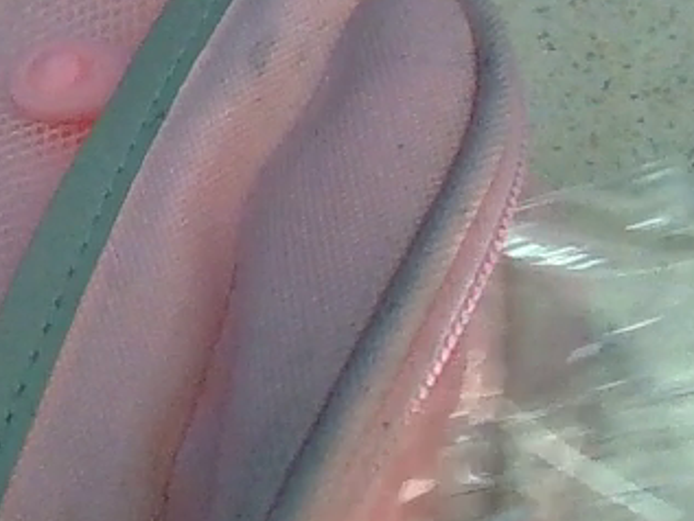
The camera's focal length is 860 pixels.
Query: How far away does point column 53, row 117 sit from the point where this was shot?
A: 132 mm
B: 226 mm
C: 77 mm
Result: A
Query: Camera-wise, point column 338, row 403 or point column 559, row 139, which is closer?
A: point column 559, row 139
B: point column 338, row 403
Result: B
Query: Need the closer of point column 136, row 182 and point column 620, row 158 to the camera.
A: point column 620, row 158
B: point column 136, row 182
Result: B
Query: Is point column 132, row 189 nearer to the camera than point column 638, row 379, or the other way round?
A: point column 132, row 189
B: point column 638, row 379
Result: A
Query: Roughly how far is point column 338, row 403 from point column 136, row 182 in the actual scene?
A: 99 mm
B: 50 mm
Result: B
